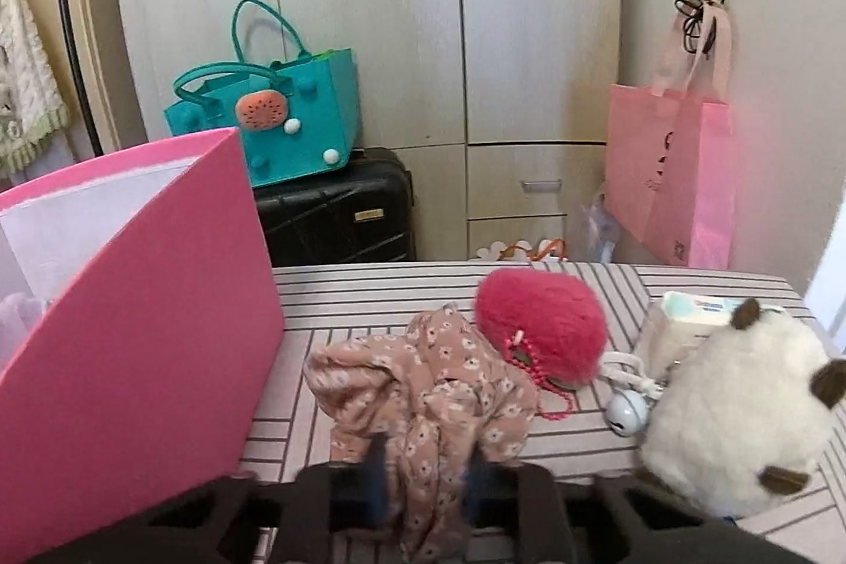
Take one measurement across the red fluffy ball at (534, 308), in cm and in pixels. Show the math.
Actual size ≈ 6.6 cm
Endpoints: (503, 267), (590, 383)
Apparent size = sqrt((590 - 503)^2 + (383 - 267)^2) = 145 px
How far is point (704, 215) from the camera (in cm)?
49.8
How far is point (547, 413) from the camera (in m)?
0.18
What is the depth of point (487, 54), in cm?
74.5
